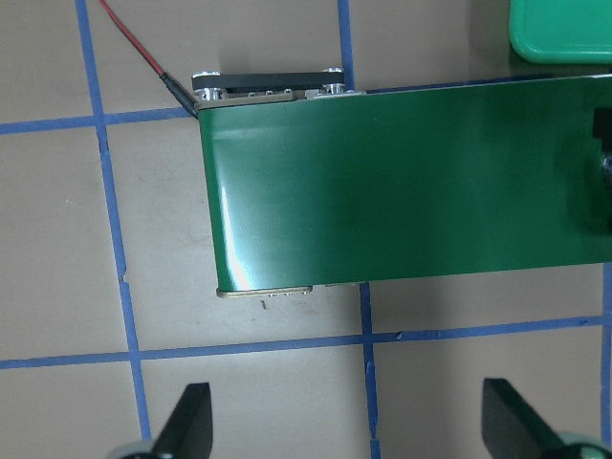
the camera and point (190, 303) more than 30 cm apart?
yes
Give me the depth of point (116, 335).
45.5 cm
Compute the depth of point (551, 91) in camera coordinates.
34.4 cm
is point (298, 414) more distant from the lens than point (464, 247)
yes
